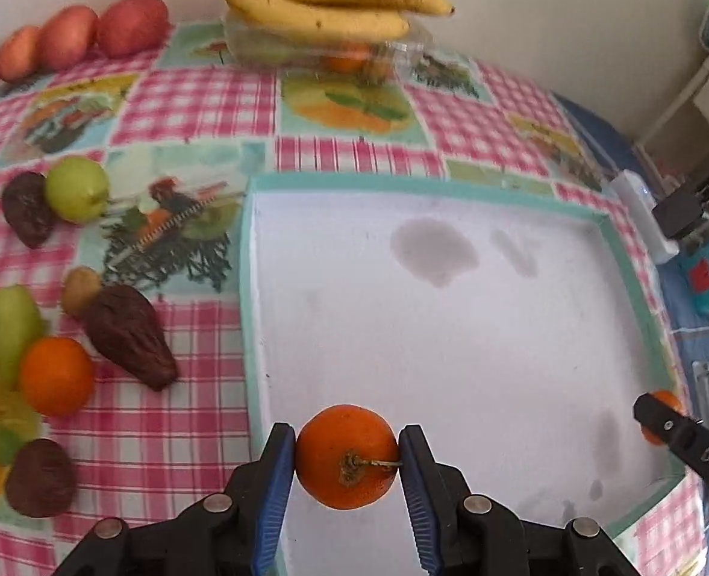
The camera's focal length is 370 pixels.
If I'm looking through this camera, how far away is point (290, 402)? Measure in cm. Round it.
about 16 centimeters
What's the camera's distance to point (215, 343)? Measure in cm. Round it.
about 17 centimeters
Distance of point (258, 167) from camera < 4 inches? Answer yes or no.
no
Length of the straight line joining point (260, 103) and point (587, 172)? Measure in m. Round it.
about 0.34 meters
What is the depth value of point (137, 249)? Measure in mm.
about 180 millimeters
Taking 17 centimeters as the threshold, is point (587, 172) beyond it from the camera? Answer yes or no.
yes
